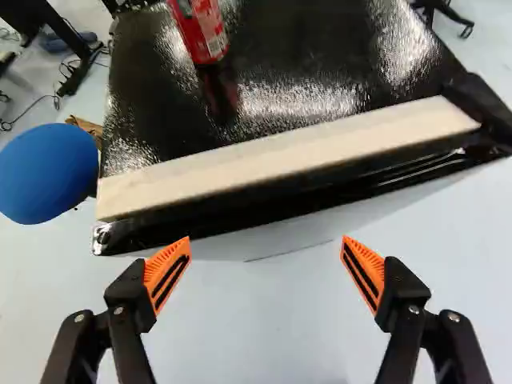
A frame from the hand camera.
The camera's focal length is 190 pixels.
Give me the range from the camera to the white strip. A rough figure will do. Reply in plain English.

Maybe 210 mm.

Report the longest visible dimension of the white strip. A rough figure will do. Reply in plain English.

Approximately 419 mm.

How far off is the white strip @ column 315, row 147 from the red can @ column 198, row 16? A rough figure will do. Reply in plain English.

It's about 200 mm.

